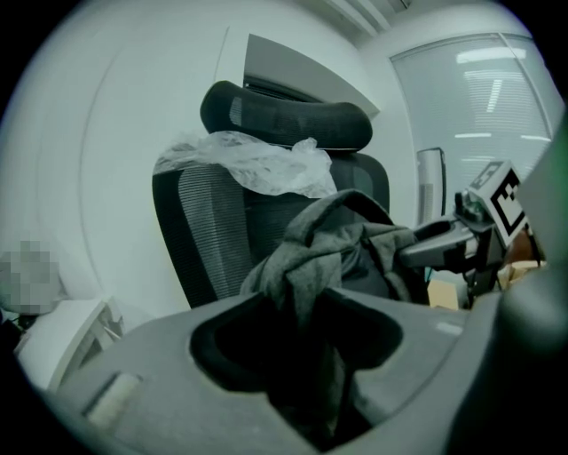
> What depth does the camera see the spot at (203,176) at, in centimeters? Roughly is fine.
around 19 cm
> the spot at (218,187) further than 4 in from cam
yes
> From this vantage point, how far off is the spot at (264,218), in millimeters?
around 229 mm
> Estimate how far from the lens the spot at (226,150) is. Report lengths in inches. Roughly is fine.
around 7 in
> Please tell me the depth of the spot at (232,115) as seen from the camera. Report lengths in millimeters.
around 187 mm
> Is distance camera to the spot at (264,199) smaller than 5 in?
no
